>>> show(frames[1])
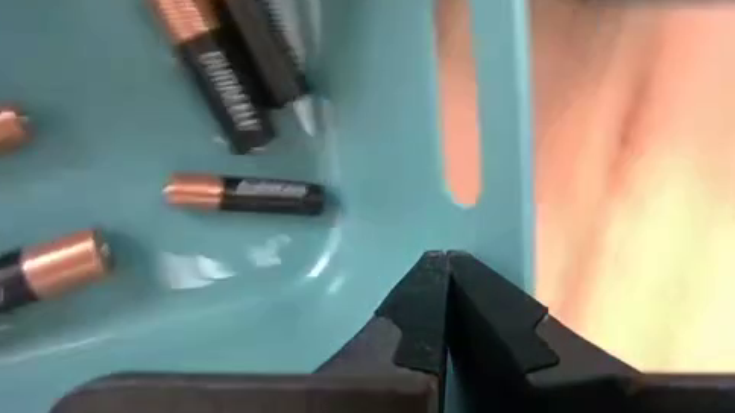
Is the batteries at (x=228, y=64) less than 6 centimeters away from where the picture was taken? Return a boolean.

False

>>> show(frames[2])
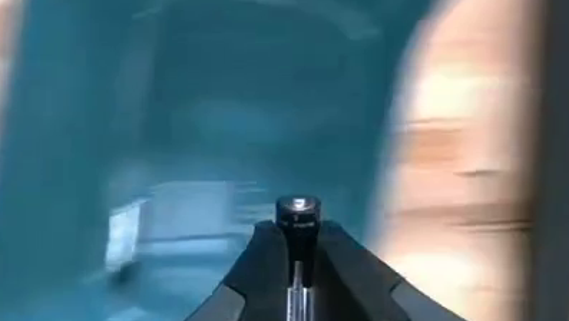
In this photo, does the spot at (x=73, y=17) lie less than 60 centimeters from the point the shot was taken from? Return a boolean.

True

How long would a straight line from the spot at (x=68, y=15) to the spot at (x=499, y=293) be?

Approx. 25.3 centimeters.

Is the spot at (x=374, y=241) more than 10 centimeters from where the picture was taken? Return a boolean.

True

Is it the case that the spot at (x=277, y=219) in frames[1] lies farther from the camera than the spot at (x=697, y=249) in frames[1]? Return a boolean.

False

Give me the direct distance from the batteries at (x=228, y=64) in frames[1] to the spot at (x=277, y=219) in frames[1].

Approx. 5.0 centimeters.

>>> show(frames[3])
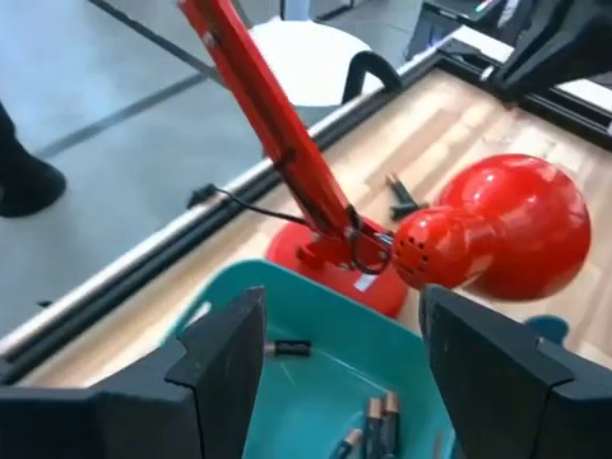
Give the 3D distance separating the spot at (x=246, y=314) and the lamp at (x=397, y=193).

Approx. 45.5 centimeters.

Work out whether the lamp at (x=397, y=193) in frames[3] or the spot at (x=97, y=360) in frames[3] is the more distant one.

The lamp at (x=397, y=193) in frames[3].

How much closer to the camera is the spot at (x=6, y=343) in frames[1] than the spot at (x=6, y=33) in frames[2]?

10.0 centimeters.

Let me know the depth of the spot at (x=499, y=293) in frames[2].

Approx. 22.6 centimeters.

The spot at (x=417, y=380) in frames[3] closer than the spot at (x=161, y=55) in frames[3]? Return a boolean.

True

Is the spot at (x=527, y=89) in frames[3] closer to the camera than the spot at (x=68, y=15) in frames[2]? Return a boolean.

False

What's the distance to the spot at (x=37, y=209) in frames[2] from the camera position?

Approx. 23.6 centimeters.

